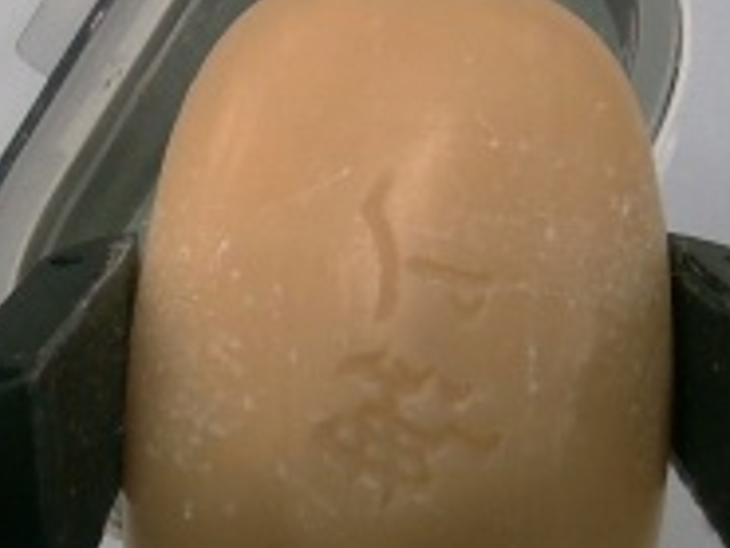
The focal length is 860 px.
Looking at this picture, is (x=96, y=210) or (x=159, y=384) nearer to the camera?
(x=159, y=384)

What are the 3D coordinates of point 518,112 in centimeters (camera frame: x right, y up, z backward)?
(1.5, 1.5, -8.4)

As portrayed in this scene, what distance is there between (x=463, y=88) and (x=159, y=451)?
4.5cm

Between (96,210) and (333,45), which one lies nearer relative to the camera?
(333,45)

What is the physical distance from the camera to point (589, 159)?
86mm

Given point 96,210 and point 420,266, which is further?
point 96,210

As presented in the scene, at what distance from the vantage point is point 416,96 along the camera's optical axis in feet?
0.268

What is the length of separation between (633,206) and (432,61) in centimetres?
2.6

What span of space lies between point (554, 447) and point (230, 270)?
34 mm

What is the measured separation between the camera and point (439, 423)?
75 mm

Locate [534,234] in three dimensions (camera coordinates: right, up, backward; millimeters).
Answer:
(16, 4, -81)

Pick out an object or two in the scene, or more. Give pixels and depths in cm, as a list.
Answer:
- smooth oval tan soap bar [400, 435]: 7.4 cm
- oval white-and-grey soap dish [96, 139]: 12.4 cm

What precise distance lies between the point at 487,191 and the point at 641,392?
2.6cm

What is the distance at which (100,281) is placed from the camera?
86 millimetres

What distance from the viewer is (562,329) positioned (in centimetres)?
8.0

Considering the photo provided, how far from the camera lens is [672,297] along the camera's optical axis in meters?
0.096

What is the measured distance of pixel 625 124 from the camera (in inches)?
3.62

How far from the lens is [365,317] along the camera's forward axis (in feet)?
0.247
